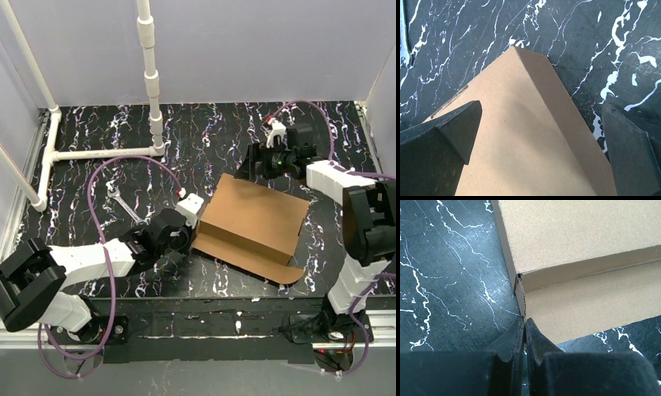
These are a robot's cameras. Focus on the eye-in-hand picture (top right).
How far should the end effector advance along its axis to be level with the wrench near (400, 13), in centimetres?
25.1 centimetres
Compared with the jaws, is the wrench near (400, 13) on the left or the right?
left
